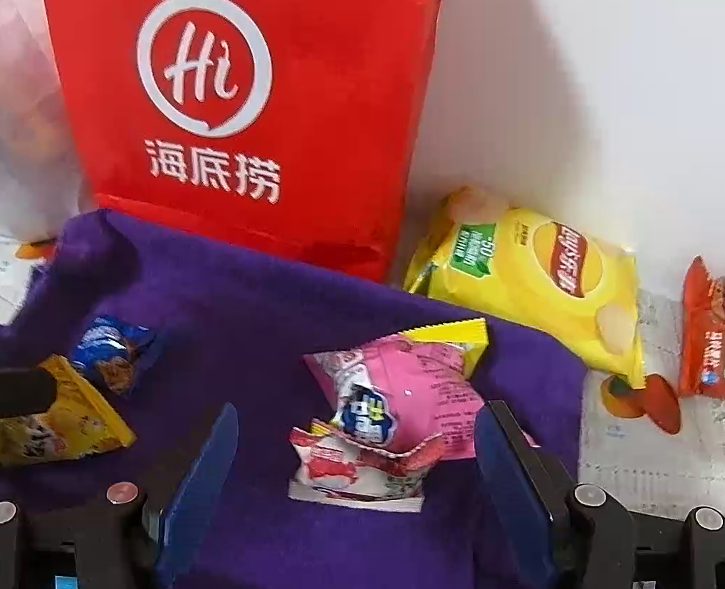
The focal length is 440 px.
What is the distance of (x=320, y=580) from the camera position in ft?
0.592

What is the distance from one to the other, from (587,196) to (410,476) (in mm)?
259

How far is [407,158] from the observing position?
0.218 m

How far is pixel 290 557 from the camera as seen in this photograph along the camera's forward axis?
18.7 centimetres

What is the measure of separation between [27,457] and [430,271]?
0.855 ft

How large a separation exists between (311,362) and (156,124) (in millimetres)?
169

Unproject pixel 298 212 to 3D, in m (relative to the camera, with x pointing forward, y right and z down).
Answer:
(0.248, -0.036, -0.047)

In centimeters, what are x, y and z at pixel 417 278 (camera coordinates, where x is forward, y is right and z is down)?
(27.8, 3.5, -1.0)

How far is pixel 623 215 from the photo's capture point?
1.020ft

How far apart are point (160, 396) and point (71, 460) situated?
68 mm

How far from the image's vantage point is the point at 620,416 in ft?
0.866

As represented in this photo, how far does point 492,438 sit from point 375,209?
0.517ft

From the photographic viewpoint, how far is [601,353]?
26.6cm

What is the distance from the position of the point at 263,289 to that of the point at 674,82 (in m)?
0.319

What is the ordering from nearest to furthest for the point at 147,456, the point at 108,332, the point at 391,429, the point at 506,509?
the point at 506,509 → the point at 391,429 → the point at 147,456 → the point at 108,332

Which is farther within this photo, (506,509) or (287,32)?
(287,32)

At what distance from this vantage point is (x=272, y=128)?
8.38 inches

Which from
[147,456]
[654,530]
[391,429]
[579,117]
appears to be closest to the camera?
[654,530]

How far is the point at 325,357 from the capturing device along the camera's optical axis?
236mm

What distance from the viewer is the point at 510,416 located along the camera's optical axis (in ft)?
0.327

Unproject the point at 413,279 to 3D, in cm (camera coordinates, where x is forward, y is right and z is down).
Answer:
(28.2, 3.3, -1.0)

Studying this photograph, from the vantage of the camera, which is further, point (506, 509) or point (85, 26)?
point (85, 26)

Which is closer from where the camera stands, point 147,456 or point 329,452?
point 329,452
